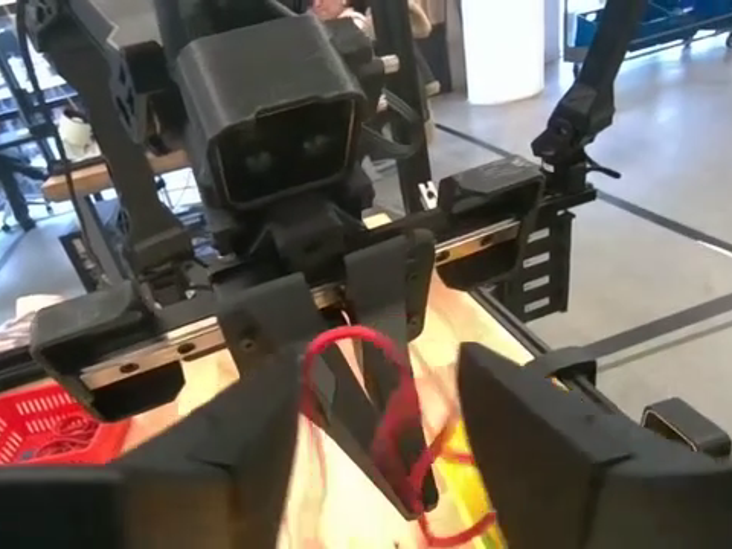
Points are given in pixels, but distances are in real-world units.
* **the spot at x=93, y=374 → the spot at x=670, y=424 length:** 356 millimeters
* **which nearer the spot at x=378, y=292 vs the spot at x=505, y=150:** The spot at x=378, y=292
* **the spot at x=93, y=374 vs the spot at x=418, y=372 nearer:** The spot at x=93, y=374
